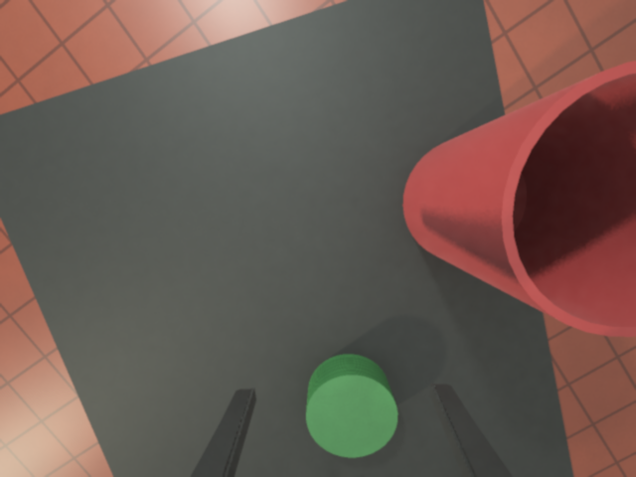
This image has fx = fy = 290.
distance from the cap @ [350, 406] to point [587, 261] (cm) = 14.2
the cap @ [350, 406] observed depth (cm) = 17.5
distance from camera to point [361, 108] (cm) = 17.3
